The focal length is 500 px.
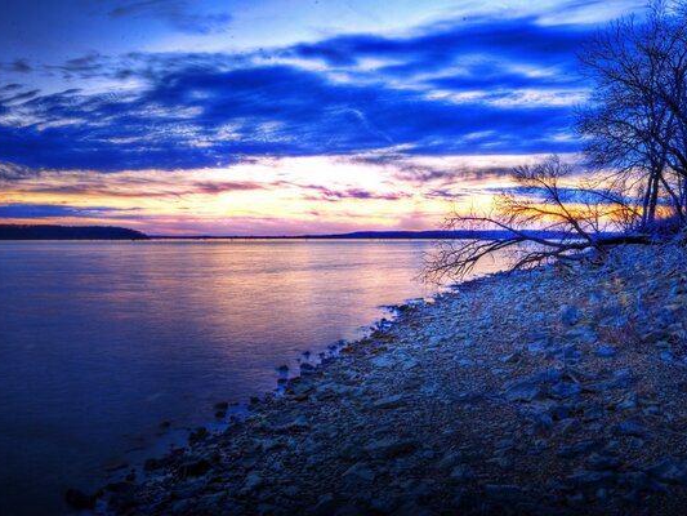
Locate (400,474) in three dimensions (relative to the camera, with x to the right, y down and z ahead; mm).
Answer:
(644, 2460, 5677)

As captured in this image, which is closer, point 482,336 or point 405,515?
point 405,515

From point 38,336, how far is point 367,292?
18.1 meters

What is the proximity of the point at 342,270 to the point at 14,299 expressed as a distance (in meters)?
29.9

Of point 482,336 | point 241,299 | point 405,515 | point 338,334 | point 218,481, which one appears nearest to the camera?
point 405,515

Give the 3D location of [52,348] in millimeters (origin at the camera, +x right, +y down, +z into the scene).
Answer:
(-9464, 2955, 15908)

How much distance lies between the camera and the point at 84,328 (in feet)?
64.1

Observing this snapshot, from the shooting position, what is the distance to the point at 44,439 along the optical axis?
8.66m

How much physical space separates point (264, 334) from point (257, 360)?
3717mm

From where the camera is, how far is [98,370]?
43.6ft

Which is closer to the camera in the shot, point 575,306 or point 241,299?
point 575,306

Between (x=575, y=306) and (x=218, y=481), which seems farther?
(x=575, y=306)

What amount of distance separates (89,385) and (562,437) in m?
10.6

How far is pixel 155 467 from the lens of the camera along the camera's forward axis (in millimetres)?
7183

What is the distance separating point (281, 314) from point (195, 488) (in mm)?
16497

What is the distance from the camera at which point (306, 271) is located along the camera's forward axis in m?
50.0

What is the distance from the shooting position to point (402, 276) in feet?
141

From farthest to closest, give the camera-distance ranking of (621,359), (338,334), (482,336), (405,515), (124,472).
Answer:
1. (338,334)
2. (482,336)
3. (621,359)
4. (124,472)
5. (405,515)

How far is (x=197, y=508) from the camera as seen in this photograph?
18.0 ft

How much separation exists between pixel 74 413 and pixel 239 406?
11.0 feet

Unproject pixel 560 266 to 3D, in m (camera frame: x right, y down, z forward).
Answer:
(6.97, 0.27, 16.19)

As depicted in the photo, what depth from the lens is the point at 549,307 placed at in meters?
14.4

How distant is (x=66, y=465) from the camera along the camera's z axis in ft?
25.0
